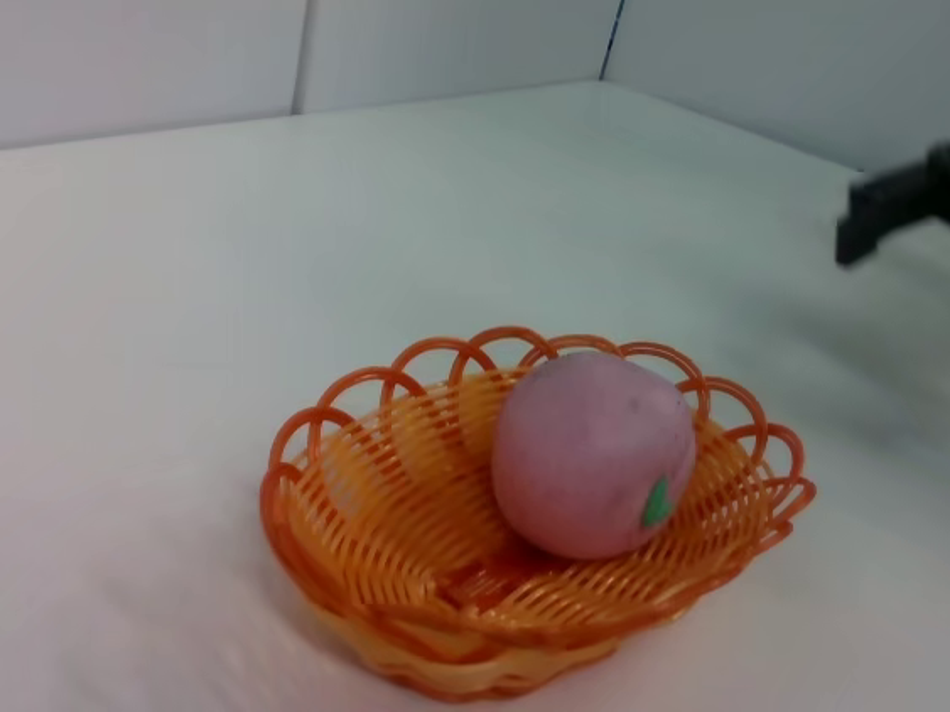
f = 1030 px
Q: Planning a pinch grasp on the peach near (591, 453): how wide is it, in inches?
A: I'd estimate 2.2 inches.
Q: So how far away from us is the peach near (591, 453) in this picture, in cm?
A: Approximately 27.7 centimeters.
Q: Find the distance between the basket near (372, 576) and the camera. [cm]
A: Roughly 27.3 centimeters.
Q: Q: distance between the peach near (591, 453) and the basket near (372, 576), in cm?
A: approx 6.7 centimeters
